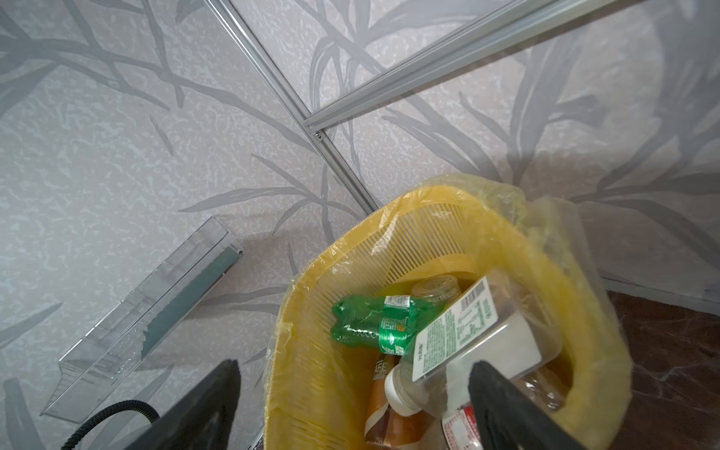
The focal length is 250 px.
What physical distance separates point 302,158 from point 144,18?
368 mm

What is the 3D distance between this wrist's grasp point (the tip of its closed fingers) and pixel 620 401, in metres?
0.12

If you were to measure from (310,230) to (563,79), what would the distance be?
0.56 m

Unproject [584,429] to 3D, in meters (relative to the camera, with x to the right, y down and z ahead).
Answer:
(0.096, 0.078, 0.104)

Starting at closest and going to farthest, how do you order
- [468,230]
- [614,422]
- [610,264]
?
[614,422]
[468,230]
[610,264]

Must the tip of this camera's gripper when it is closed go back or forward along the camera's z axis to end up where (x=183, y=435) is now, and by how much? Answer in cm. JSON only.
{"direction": "back", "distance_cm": 3.0}

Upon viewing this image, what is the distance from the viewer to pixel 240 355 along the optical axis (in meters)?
0.63

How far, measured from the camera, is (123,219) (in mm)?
481

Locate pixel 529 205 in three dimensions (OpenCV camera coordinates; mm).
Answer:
(130, -15, 183)

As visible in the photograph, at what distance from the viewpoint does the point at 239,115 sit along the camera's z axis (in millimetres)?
563

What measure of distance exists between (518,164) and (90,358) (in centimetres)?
80.5

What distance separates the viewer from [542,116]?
29.8 cm

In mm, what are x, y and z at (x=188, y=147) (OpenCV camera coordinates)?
(-333, -154, 522)

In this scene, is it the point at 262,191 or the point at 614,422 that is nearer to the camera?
the point at 614,422

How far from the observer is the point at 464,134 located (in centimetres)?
38.4

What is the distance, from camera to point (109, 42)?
44.2 centimetres

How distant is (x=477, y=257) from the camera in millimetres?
285

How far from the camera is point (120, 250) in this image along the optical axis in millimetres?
485

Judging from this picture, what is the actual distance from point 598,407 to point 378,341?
7.89 inches

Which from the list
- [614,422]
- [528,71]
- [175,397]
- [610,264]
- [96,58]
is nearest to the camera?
[614,422]

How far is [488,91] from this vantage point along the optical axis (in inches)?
12.39

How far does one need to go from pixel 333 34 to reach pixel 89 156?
0.47 metres

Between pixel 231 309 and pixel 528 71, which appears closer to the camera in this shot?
pixel 528 71

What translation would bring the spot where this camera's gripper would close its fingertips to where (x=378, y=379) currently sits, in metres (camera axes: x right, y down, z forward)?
(0.033, 0.112, 0.193)

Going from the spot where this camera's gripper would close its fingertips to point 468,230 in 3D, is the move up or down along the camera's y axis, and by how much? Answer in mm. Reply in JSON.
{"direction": "up", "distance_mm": 47}

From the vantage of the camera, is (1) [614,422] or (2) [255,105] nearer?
(1) [614,422]

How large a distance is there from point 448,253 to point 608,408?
0.23 metres
